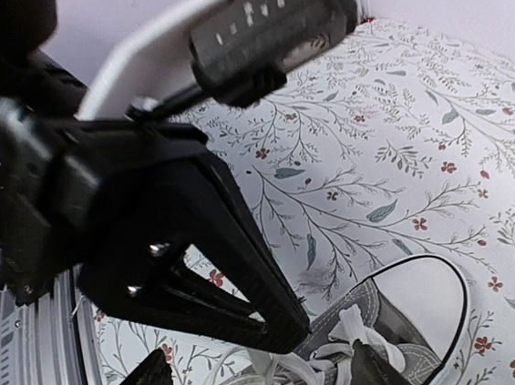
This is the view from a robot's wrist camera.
the sneaker at (406, 311) left or right of hand: right
the sneaker at (406, 311) forward separation from the fingertips along the gripper's axis: 5.4cm
